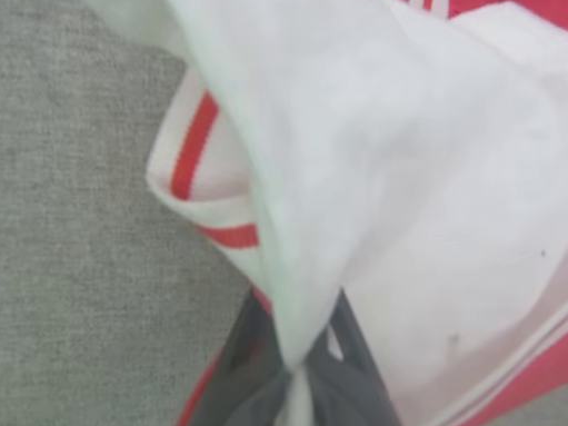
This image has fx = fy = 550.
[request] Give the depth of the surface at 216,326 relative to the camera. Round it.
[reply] 16 centimeters.
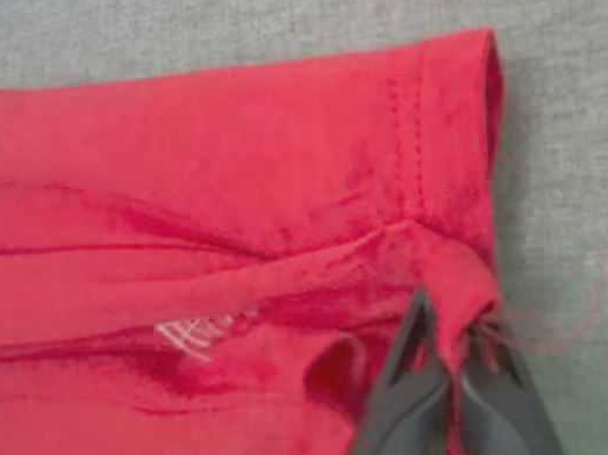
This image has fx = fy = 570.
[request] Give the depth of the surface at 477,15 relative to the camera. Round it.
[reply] 11 centimeters.
